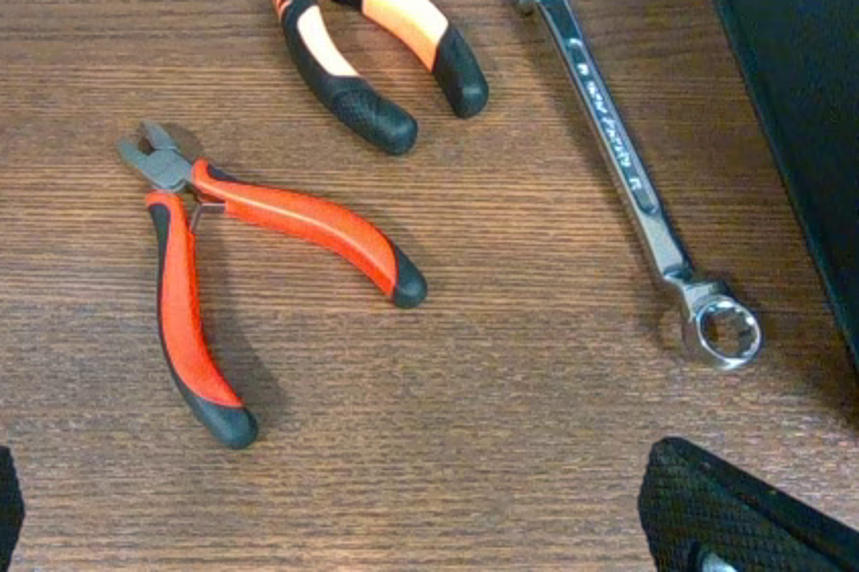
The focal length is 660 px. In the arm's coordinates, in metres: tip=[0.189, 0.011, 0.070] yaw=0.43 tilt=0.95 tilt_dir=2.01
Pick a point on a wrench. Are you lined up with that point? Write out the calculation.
Wrench: at (715, 314)
Going straight down, the gripper lands at: (336, 529)
Error right in the picture ≈ 0.110 m
Error up in the picture ≈ 0.056 m
Picture right, in the arm's axes = (cos(yaw), sin(yaw)) = (cos(0.43), sin(0.43)) = (0.909, 0.417)
Picture up, in the arm's axes = (-sin(yaw), cos(yaw)) = (-0.417, 0.909)
Move = error right × picture right + error up × picture up = 0.110 × (0.909, 0.417) + 0.056 × (-0.417, 0.909) = (0.077, 0.097) m
Target = tip + move = (0.189, 0.011) + (0.077, 0.097) = (0.266, 0.108) m
Length of the move = √(0.077² + 0.097²) = 0.124 m
Lined up (within 0.02 m)? 0.124 ≥ 0.02, so no
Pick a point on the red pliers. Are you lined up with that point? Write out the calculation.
Red pliers: at (290, 212)
Going straight down, the gripper lands at: (336, 529)
Error right in the picture ≈ -0.014 m
Error up in the picture ≈ 0.087 m
Picture right, in the arm's axes = (cos(yaw), sin(yaw)) = (cos(0.43), sin(0.43)) = (0.909, 0.417)
Picture up, in the arm's axes = (-sin(yaw), cos(yaw)) = (-0.417, 0.909)
Move = error right × picture right + error up × picture up = -0.014 × (0.909, 0.417) + 0.087 × (-0.417, 0.909) = (-0.049, 0.073) m
Target = tip + move = (0.189, 0.011) + (-0.049, 0.073) = (0.140, 0.084) m
Length of the move = √((-0.049)² + 0.073²) = 0.088 m
Lined up (within 0.02 m)? 0.088 ≥ 0.02, so no
